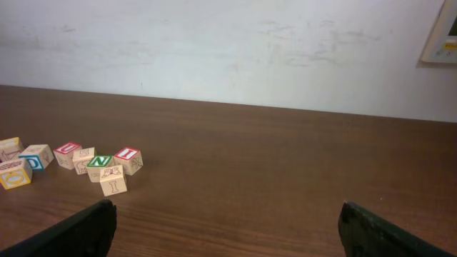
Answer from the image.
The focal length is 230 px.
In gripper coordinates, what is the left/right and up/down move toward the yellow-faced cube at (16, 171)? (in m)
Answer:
Left by 0.31 m and down by 0.13 m
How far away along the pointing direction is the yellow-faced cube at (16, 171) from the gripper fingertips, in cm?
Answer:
20 cm
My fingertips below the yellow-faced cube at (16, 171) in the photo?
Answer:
Yes
